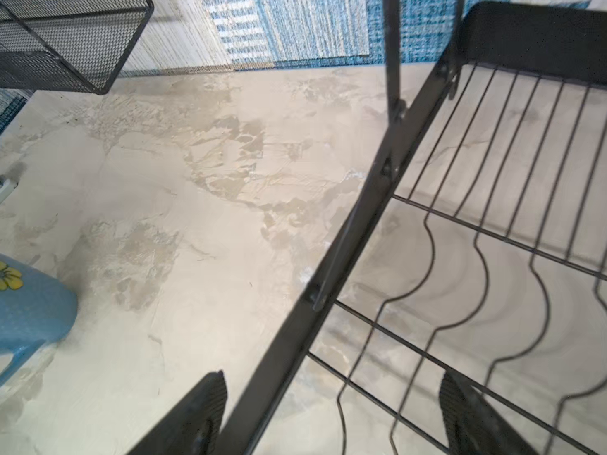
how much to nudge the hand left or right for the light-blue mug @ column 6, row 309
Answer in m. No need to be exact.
0.26 meters left

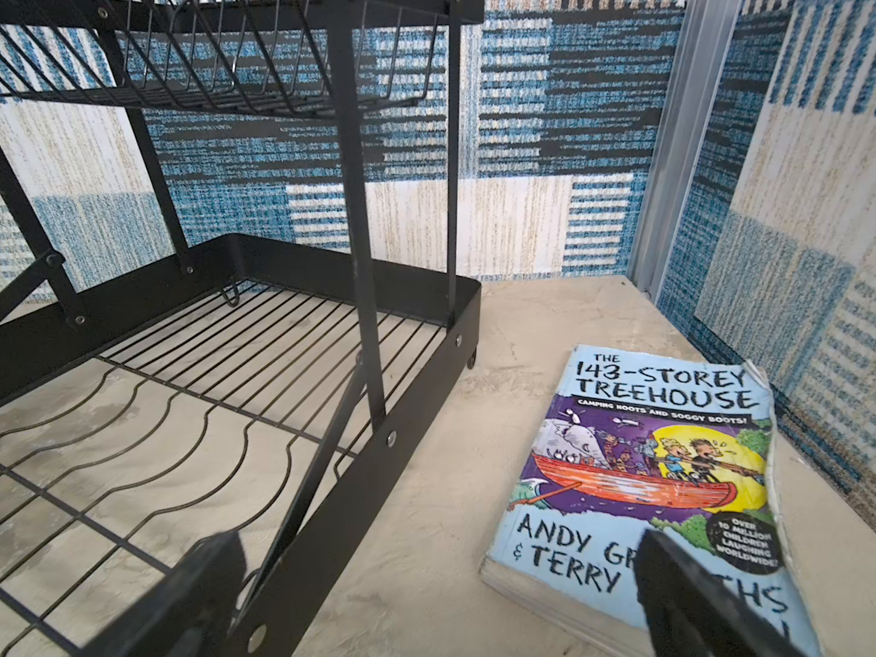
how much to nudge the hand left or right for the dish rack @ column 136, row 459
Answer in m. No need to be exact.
0.20 meters left

